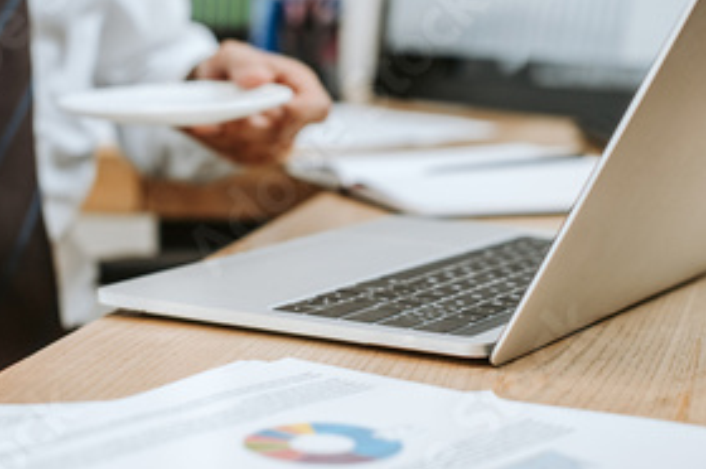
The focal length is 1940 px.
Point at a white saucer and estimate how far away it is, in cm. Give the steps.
Pixel: (177, 102)
Edge pixels: (59, 104), (293, 97)
Size in the image = sqrt((293 - 59)**2 + (104 - 97)**2) = 234 px
Actual size ~ 13.2 cm
Distance = focal length * actual size / size in the image = 1940 * 13.2 / 234 = 109.4 cm
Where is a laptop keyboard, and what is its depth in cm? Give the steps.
Pixel: (439, 291)
Edge pixels: (278, 311), (538, 268)
Size in the image = sqrt((538 - 278)**2 + (311 - 268)**2) = 264 px
Actual size ~ 13.1 cm
Distance = focal length * actual size / size in the image = 1940 * 13.1 / 264 = 96.3 cm
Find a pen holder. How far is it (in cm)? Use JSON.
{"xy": [298, 18], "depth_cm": 162.7}
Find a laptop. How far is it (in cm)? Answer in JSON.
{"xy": [621, 205], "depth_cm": 89.4}
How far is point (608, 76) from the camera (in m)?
1.59
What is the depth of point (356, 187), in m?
1.21
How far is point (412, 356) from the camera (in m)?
0.89
